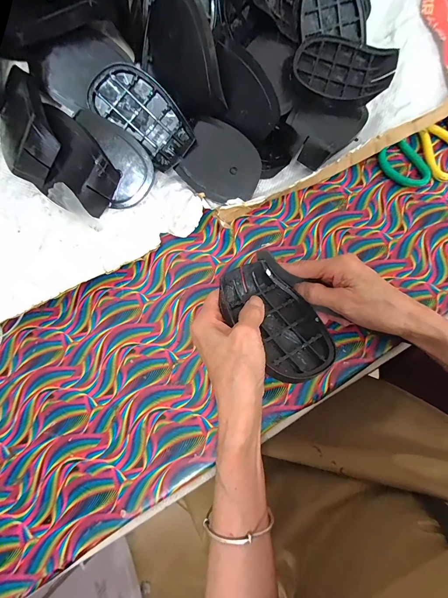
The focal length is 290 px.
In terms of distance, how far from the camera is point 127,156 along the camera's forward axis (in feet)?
1.168

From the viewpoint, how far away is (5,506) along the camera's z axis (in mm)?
298

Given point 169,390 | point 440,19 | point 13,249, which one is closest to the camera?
point 169,390

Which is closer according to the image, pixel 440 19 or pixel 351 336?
pixel 351 336

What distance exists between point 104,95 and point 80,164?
97mm

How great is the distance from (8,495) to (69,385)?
0.387ft

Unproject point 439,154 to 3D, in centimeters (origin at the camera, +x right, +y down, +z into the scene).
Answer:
(30.1, -20.3, 41.0)

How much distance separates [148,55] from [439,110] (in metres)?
0.389

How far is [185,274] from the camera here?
0.367 meters

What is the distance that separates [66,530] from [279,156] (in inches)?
19.69

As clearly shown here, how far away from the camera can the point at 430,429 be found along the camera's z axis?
38.0 cm

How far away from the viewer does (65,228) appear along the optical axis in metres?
0.372

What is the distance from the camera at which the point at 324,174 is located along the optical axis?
1.279 ft

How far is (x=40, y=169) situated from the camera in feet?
1.106

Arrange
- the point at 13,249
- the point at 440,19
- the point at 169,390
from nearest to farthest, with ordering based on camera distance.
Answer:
the point at 169,390
the point at 13,249
the point at 440,19

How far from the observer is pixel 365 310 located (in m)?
0.274

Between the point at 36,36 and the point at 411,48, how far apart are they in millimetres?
501

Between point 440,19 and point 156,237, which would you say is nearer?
point 156,237

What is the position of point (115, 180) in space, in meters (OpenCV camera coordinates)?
(-0.129, -0.142, 0.349)

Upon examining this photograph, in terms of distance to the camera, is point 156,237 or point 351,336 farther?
point 156,237

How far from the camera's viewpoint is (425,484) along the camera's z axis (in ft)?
1.082

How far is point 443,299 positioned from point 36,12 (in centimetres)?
55.4

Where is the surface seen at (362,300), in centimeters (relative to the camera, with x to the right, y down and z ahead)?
(12.9, 0.1, 27.2)
